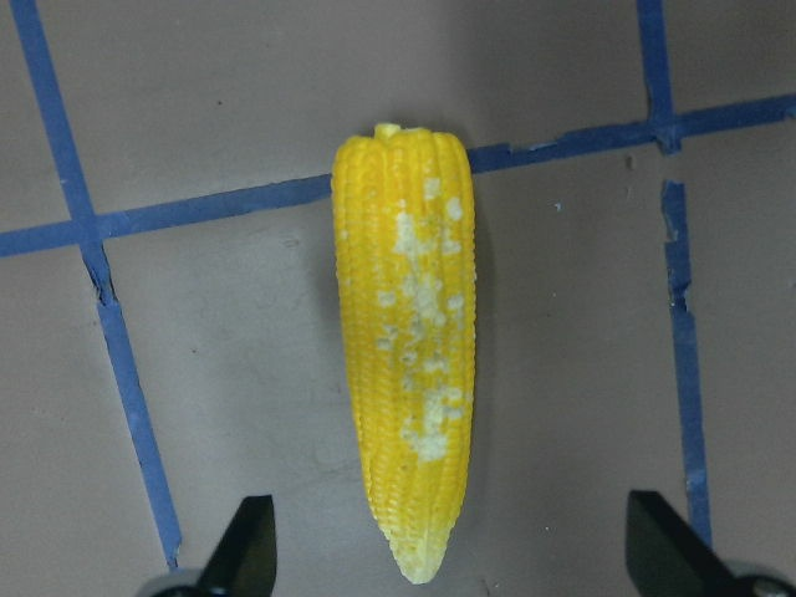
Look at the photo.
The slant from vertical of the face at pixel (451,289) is 61 degrees.
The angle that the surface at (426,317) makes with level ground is 9 degrees.
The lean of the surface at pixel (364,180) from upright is 62 degrees.
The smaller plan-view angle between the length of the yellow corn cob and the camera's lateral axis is 88 degrees.
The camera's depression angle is 79 degrees.
